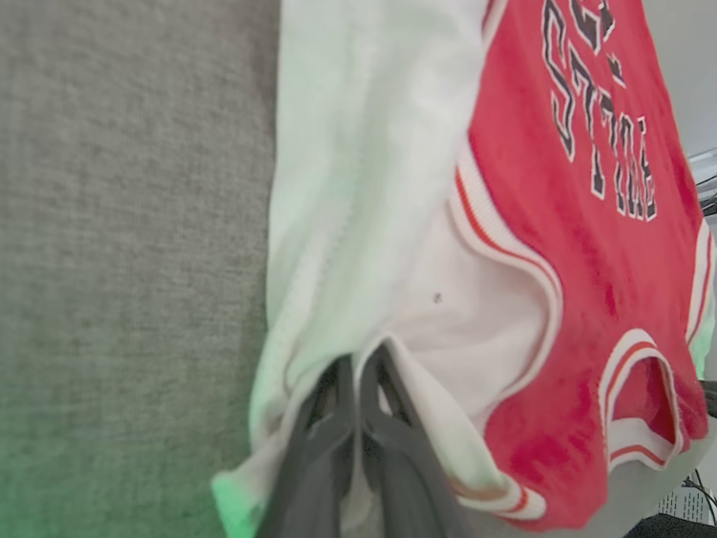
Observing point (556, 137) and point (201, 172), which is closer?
point (201, 172)

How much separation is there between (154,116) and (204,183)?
1.4cm

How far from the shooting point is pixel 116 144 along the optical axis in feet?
0.261

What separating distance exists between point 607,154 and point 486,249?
0.137 metres

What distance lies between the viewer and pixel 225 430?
0.089 meters

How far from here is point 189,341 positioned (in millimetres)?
86

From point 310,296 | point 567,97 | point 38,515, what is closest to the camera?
point 38,515

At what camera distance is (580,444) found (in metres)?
0.179

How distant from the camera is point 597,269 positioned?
209 mm

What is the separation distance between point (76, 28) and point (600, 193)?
0.215 m

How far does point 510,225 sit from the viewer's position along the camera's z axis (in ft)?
0.507

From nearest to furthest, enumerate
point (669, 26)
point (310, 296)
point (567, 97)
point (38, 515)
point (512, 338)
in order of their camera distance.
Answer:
point (38, 515) → point (310, 296) → point (512, 338) → point (567, 97) → point (669, 26)

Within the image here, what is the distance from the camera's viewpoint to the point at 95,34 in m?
0.079

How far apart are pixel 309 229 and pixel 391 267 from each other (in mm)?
20

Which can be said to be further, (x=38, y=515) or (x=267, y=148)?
(x=267, y=148)

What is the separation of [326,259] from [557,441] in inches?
4.90

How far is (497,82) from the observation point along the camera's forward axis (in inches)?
6.31

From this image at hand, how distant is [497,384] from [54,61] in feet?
0.431

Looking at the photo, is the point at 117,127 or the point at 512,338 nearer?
the point at 117,127

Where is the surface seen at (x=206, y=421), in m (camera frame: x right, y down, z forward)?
(-0.029, 0.029, 0.087)

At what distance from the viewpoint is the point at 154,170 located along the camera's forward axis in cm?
8.3

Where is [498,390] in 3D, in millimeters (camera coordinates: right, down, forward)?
(42, 37, 142)

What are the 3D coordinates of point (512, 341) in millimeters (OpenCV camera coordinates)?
(48, 23, 146)
